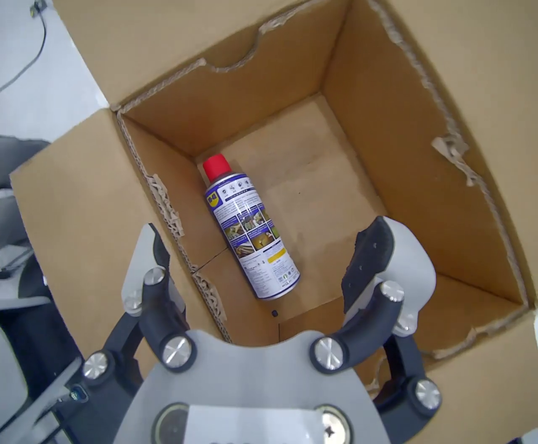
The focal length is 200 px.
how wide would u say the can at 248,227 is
5.9 centimetres

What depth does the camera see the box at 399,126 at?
18.3 centimetres

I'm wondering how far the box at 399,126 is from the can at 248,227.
18.7 centimetres

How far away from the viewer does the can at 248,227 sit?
23.6 centimetres

